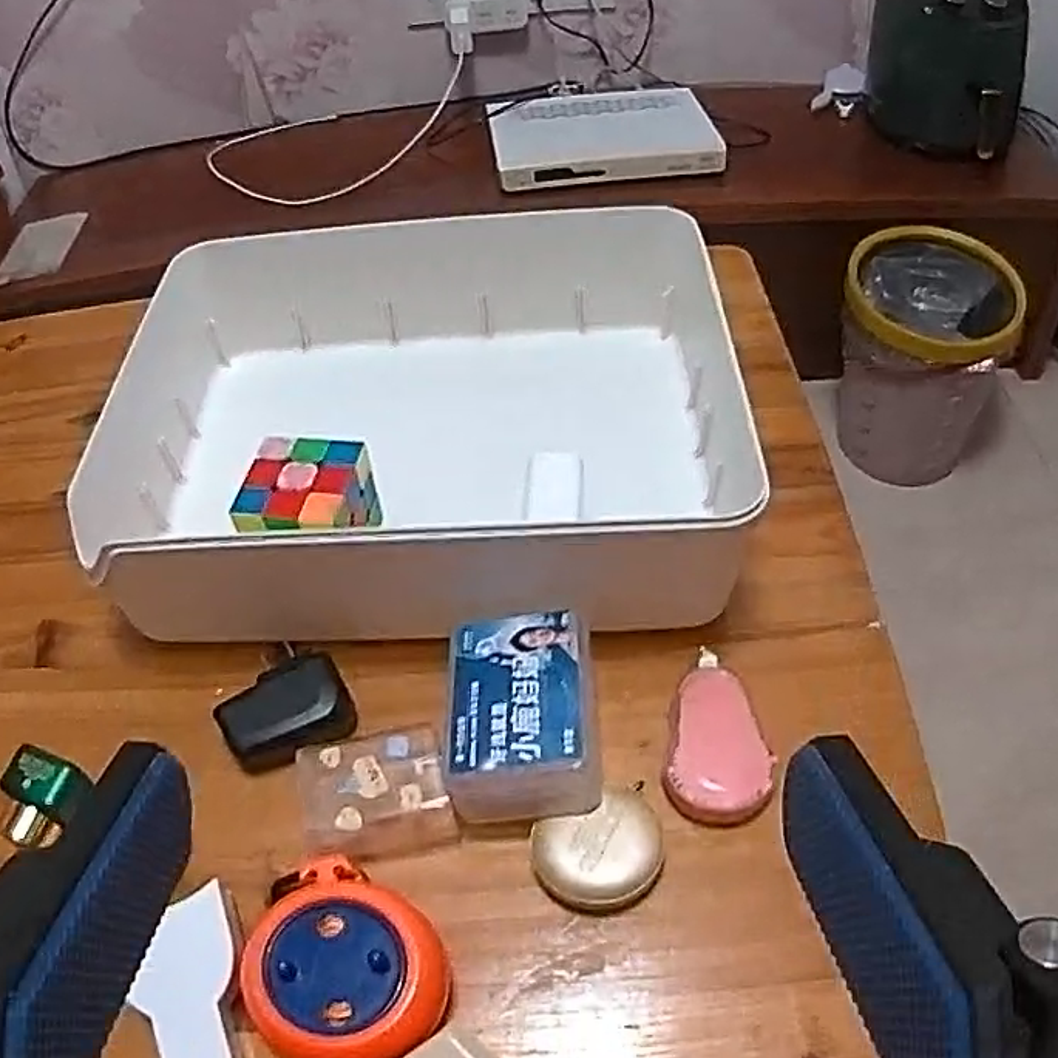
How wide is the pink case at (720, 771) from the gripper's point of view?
1.6 in wide.
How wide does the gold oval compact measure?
My estimate is 2.0 in.
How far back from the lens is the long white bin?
Around 23.0 in.
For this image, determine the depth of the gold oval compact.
It's about 13.6 in away.
